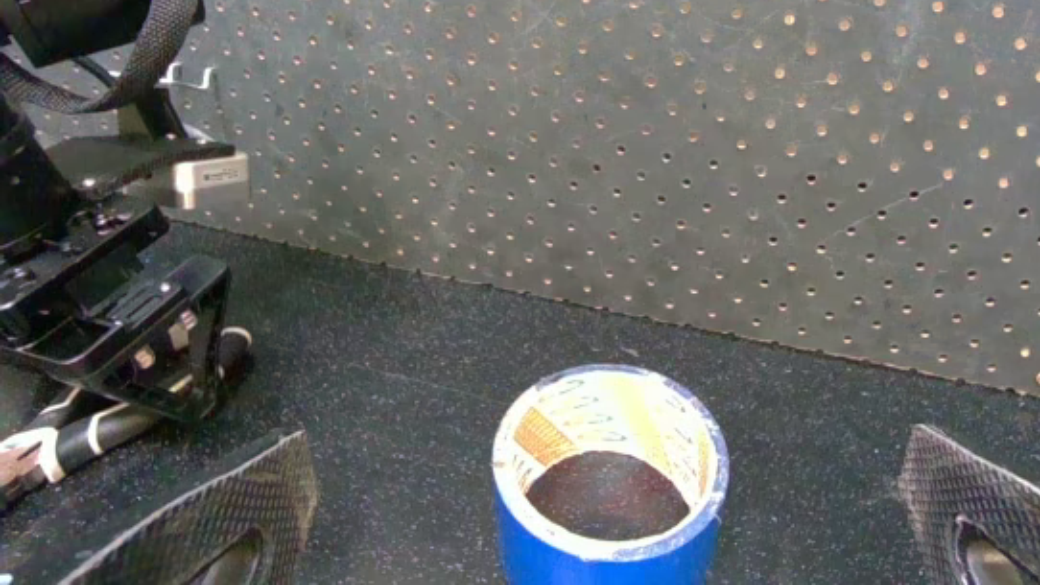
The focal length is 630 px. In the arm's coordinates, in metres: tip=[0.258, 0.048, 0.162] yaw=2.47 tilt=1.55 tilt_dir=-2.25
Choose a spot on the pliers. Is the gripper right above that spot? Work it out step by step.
Pliers: at (83, 424)
Where the gripper would land: below the image
Error right in the image: about -0.226 m
Error up in the image: about 0.125 m
Image right, in the arm's axes = (cos(yaw), sin(yaw)) = (cos(2.47), sin(2.47)) = (-0.783, 0.622)
Image up, in the arm's axes = (-sin(yaw), cos(yaw)) = (-0.622, -0.783)
Move = error right * image right + error up * image up = -0.226 * (-0.783, 0.622) + 0.125 * (-0.622, -0.783) = (0.099, -0.238) m
New position = tip + move = (0.258, 0.048) + (0.099, -0.238) = (0.357, -0.190) m
Length of the move = sqrt(0.099^2 + (-0.238)^2) = 0.258 m
Lined up (within 0.02 m)? 0.258 >= 0.02, so no
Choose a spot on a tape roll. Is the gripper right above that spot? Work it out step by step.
Tape roll: at (611, 409)
Where the gripper would land: below the image
Error right in the image: about 0.006 m
Error up in the image: about 0.140 m
Image right, in the arm's axes = (cos(yaw), sin(yaw)) = (cos(2.47), sin(2.47)) = (-0.783, 0.622)
Image up, in the arm's axes = (-sin(yaw), cos(yaw)) = (-0.622, -0.783)
Move = error right * image right + error up * image up = 0.006 * (-0.783, 0.622) + 0.140 * (-0.622, -0.783) = (-0.092, -0.106) m
New position = tip + move = (0.258, 0.048) + (-0.092, -0.106) = (0.166, -0.058) m
Length of the move = sqrt((-0.092)^2 + (-0.106)^2) = 0.140 m
Lined up (within 0.02 m)? 0.140 >= 0.02, so no
